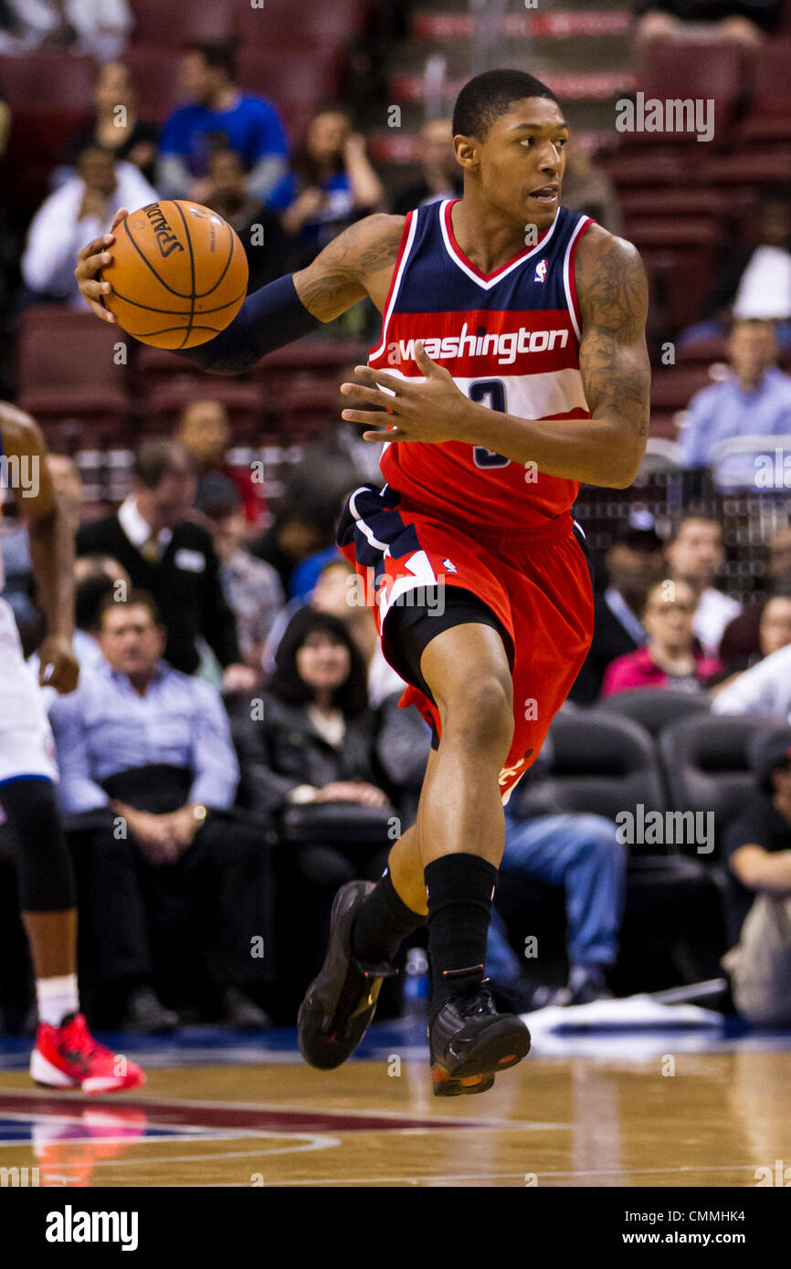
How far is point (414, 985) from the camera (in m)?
8.383
